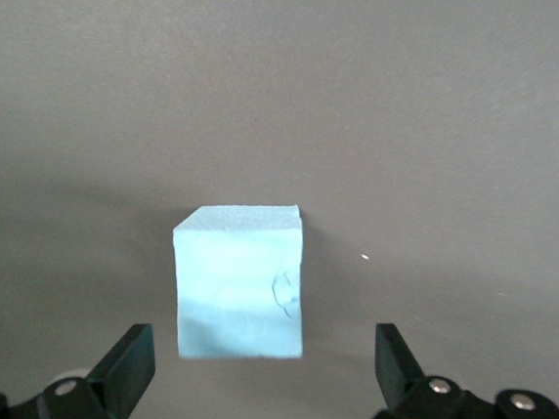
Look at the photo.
1. what is distance of point (176,205) to the camera
Reply in plain English.
Point (176,205) has a depth from the camera of 8.4 inches.
2. What is the distance between the camera and the blue block at (240,282)? Reply in plain English.
From where the picture was taken, the blue block at (240,282) is about 6.2 inches away.
3. How far does the camera sit from point (24,407)? Reply in plain English.
Judging by eye, point (24,407) is 4.2 inches from the camera.
4. At what distance from the camera does point (416,164) appear? Reply in plain English.
Along the camera's viewing axis, point (416,164) is 8.3 inches out.
5. Could you estimate how far point (398,264) is from the camera? Reply in plain English.
Seen from the camera, point (398,264) lies at a depth of 8.7 inches.
6. Report the point-to-point distance between the blue block at (240,282) and point (176,205). Reply in plain English.
The estimated distance from point (176,205) to the blue block at (240,282) is 3.1 inches.
7. From this vantage point, how far off is point (555,255)? Reply in plain English.
Judging by eye, point (555,255) is 8.7 inches from the camera.
